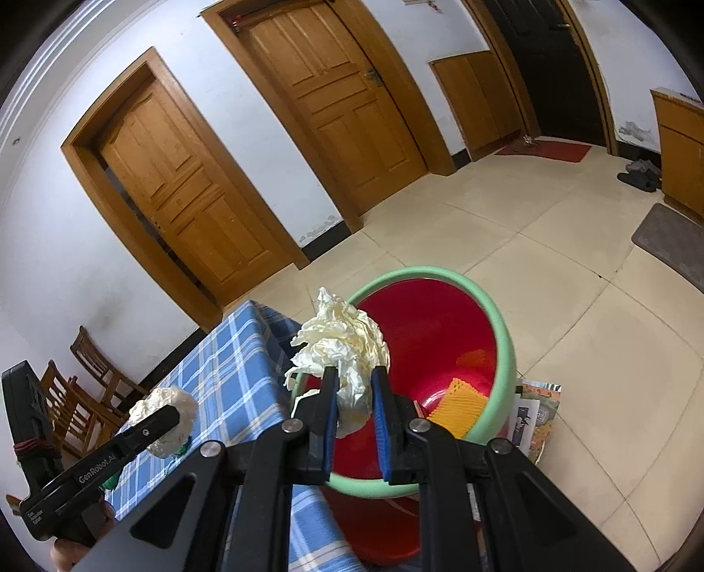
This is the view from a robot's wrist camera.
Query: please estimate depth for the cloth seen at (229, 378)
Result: 331 mm
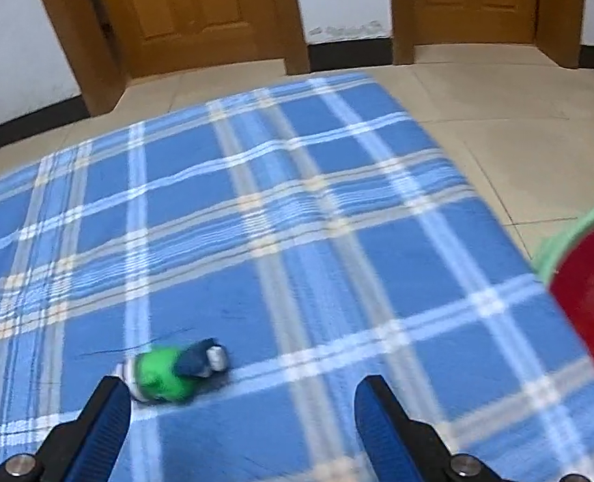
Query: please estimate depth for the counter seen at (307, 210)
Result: 220 mm
